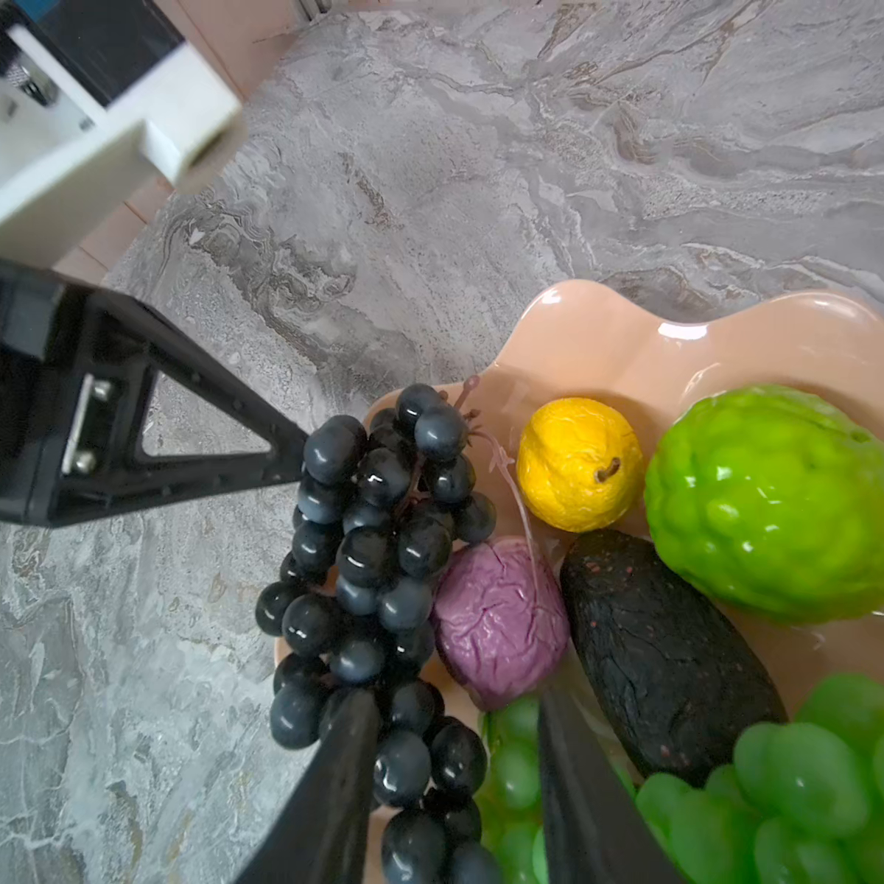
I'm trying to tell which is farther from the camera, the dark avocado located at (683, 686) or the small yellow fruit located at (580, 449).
The small yellow fruit.
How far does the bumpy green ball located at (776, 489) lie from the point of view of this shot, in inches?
5.3 inches.
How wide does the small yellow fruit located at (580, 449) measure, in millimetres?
47 millimetres.
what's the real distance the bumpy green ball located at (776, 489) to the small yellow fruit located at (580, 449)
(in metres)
0.063 metres.
